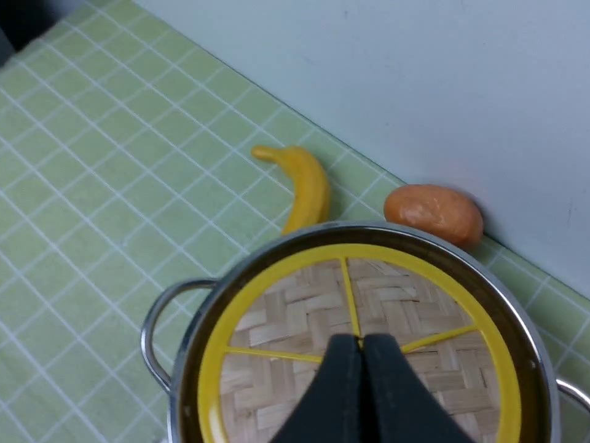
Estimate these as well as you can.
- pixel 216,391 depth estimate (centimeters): 37
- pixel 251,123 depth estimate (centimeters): 65
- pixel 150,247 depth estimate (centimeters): 58
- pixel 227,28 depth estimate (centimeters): 61
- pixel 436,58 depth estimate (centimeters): 41
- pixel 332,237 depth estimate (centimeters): 45
